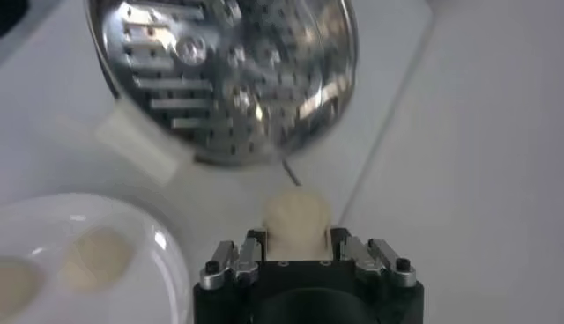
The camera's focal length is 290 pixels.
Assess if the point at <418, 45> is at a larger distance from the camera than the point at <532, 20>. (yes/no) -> yes
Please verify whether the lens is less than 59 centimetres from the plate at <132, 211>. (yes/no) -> yes
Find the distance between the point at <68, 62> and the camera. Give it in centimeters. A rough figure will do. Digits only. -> 41
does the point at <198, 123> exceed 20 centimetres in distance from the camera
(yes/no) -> yes
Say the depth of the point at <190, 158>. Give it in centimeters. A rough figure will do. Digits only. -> 31
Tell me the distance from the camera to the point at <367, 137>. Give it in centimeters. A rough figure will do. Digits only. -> 61
